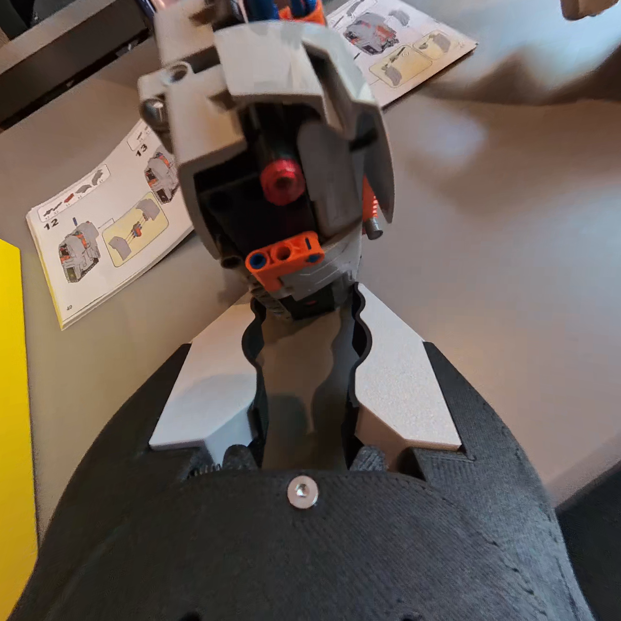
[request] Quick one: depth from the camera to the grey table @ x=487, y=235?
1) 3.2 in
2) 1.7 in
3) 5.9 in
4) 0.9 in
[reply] 3)
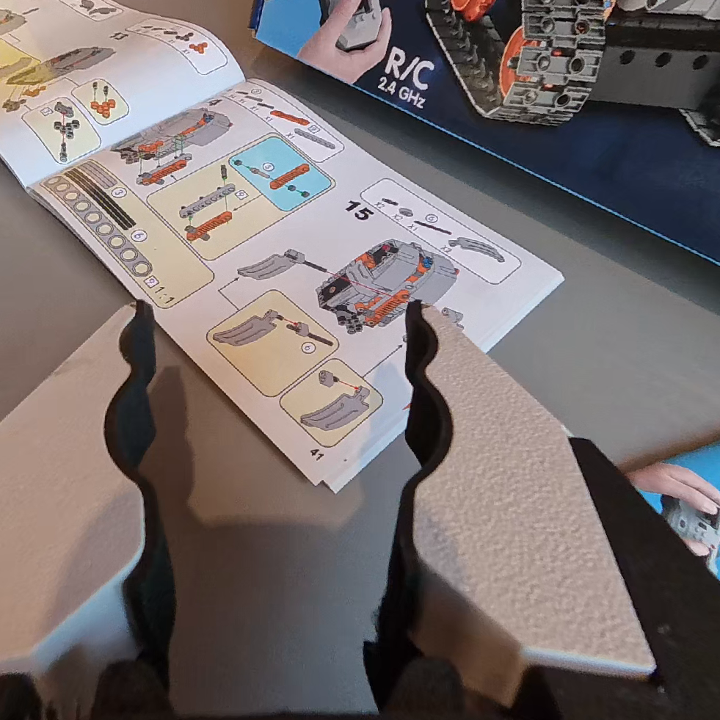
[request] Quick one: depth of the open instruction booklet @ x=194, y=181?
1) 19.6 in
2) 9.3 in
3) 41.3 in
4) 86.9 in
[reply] 2)
